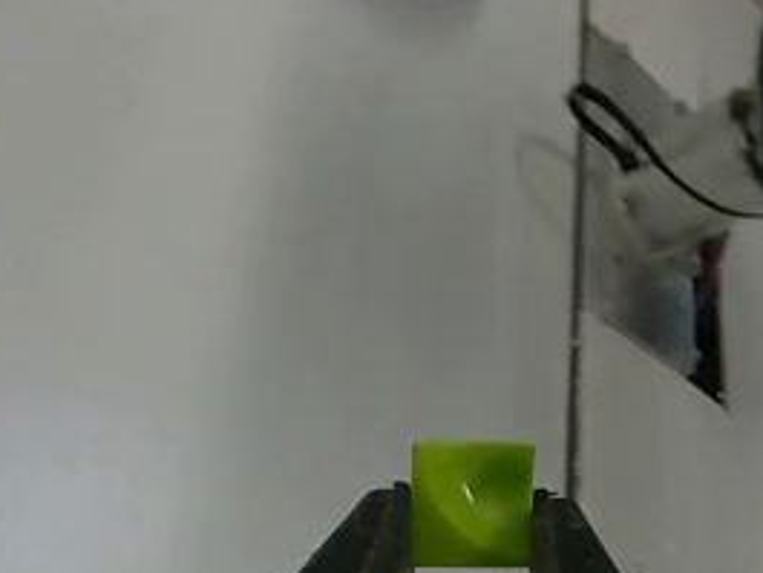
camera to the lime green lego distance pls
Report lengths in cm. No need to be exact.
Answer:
14 centimetres
